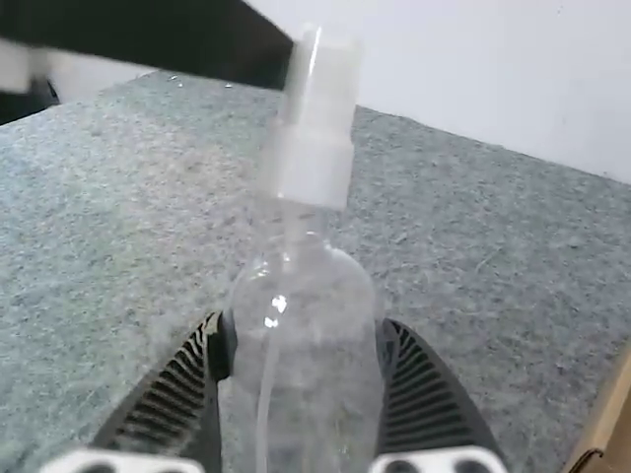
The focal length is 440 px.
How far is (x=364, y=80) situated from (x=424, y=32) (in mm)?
78

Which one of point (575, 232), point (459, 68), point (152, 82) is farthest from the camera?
point (152, 82)

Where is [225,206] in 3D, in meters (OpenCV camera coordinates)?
(-0.076, -0.024, 0.340)

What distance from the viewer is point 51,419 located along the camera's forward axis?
22.8 cm

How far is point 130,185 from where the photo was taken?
36.9 centimetres

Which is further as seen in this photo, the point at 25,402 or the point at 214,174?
the point at 214,174

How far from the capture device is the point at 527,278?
0.276m

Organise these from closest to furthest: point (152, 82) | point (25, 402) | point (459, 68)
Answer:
point (25, 402) < point (459, 68) < point (152, 82)

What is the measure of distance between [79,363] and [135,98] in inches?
13.23

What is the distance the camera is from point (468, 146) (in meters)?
0.391

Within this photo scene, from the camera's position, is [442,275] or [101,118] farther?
[101,118]

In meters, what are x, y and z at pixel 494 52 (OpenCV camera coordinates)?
(0.144, -0.156, 0.377)

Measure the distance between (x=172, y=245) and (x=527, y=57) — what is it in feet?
1.041

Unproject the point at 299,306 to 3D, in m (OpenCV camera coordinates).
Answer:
(-0.007, 0.019, 0.120)

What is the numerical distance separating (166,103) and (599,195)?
41.6cm

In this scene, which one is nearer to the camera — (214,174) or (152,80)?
(214,174)

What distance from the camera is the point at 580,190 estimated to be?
33.9 centimetres

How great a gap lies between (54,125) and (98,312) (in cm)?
28.0

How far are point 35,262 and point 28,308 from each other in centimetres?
4.3

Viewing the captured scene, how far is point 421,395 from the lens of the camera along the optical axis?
0.094m

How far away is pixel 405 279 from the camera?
0.279 m

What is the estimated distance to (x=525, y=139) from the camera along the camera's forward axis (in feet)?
1.279

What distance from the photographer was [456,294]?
0.269m
